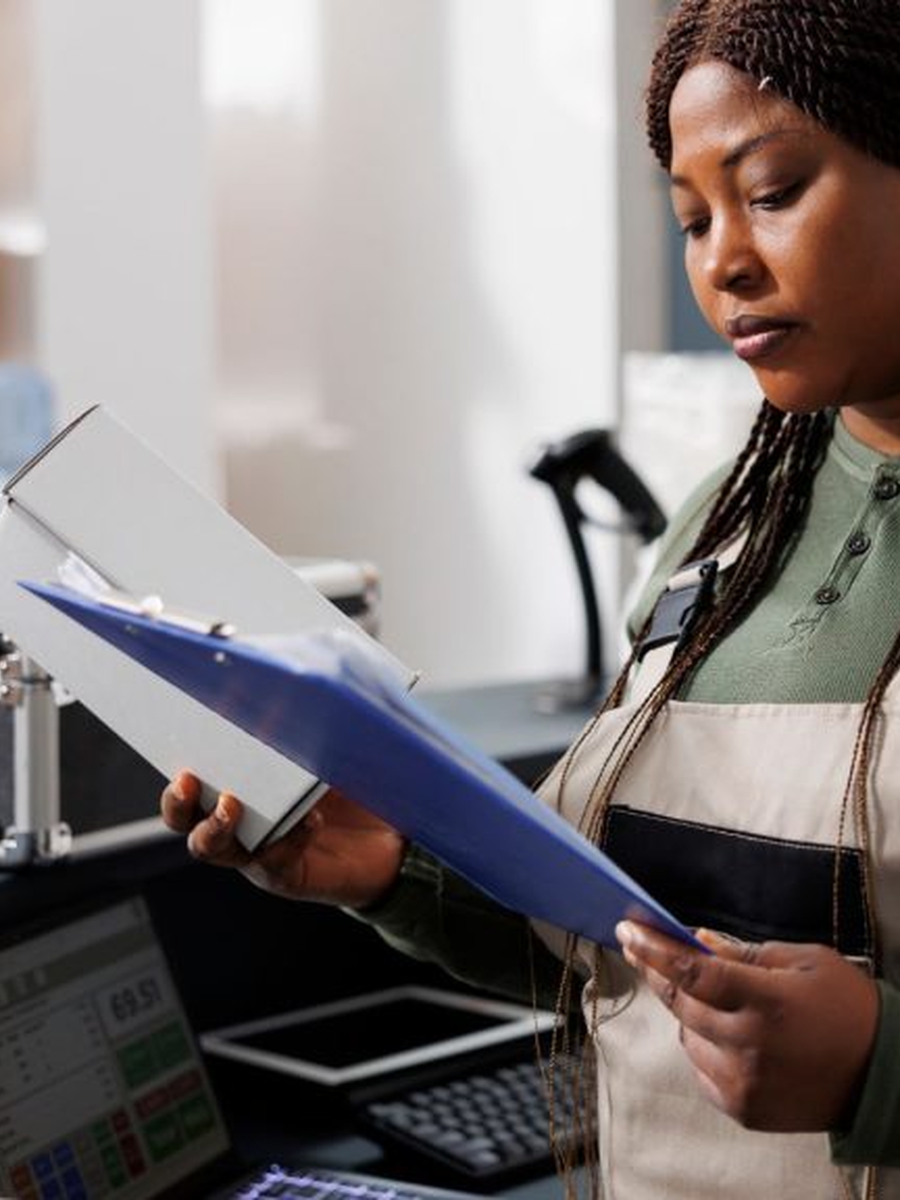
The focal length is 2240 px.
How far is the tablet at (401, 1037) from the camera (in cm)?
201.8
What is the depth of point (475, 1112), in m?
1.79
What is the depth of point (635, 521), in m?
2.61
